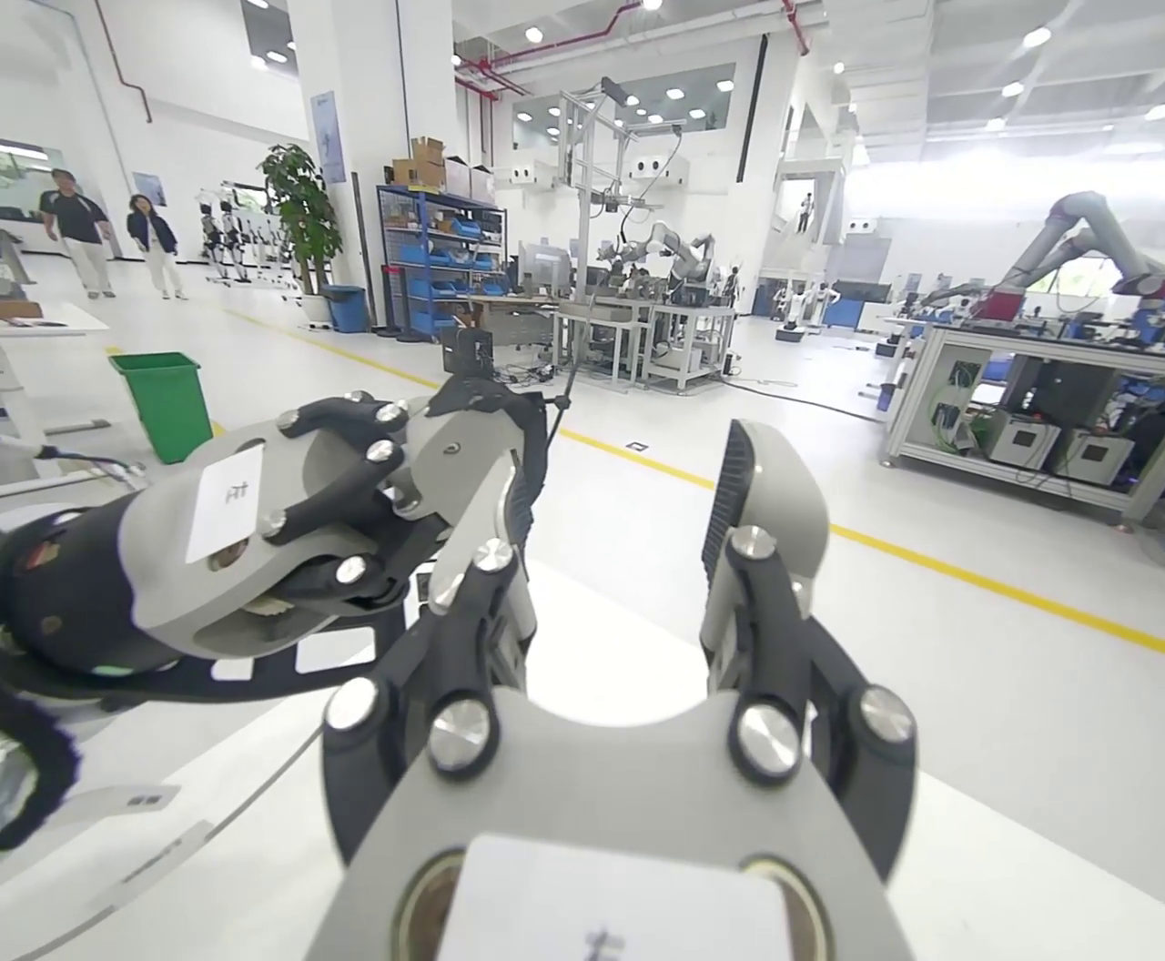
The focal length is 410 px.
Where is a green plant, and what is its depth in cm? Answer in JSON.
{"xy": [297, 188], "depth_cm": 423.1}
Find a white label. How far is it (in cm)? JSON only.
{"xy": [528, 899], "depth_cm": 4.2}
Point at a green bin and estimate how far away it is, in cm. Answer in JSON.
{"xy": [164, 381], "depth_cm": 177.5}
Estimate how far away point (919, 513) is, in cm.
220.1
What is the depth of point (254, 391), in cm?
274.4
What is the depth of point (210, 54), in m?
4.774
